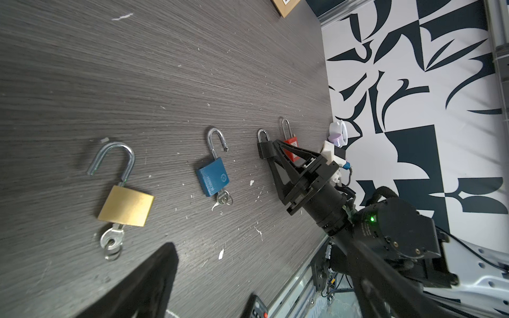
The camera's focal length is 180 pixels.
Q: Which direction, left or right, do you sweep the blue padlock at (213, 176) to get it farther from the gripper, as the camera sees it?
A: Left.
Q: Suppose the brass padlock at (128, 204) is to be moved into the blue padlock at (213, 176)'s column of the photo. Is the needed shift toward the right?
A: Yes.
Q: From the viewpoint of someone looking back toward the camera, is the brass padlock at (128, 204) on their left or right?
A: Right.
